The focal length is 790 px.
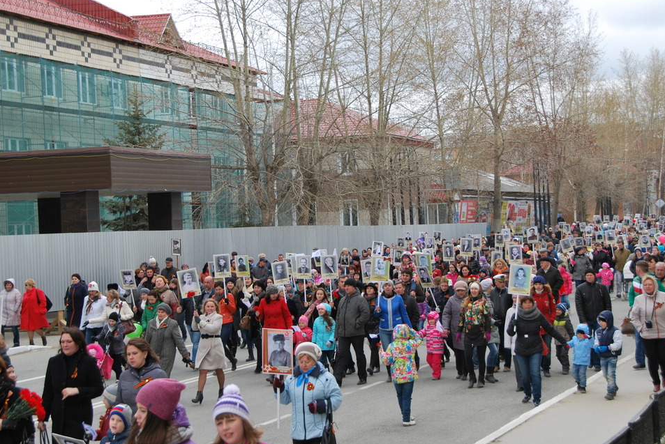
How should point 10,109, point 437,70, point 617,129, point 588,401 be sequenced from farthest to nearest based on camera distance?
point 617,129, point 437,70, point 10,109, point 588,401

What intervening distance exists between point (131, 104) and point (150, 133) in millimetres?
1754

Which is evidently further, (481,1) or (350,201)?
(481,1)

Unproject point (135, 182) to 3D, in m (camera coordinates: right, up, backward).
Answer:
(-6.16, 1.24, -24.68)

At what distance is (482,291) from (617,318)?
751cm

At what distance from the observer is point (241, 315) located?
1594 cm

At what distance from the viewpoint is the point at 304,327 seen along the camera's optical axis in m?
12.1

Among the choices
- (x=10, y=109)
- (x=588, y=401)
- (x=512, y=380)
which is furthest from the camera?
(x=10, y=109)

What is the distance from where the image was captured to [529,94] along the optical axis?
148 feet

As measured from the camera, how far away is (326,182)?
34.0m

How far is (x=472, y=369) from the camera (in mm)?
12219

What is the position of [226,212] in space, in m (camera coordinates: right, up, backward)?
(-5.21, 0.48, -38.82)

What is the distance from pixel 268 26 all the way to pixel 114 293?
67.2ft

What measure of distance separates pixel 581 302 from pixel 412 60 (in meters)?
26.1

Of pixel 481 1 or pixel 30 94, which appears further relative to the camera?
pixel 481 1

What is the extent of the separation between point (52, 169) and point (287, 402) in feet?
62.2

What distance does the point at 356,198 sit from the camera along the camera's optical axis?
36.3m

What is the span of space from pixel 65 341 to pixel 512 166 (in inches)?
1997

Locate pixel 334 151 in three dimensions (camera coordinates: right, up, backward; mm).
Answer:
(90, 3028, -33877)

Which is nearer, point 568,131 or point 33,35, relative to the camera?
point 33,35

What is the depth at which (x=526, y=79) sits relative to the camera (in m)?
44.1

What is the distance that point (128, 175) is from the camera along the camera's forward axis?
959 inches

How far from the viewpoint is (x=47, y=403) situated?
6867mm
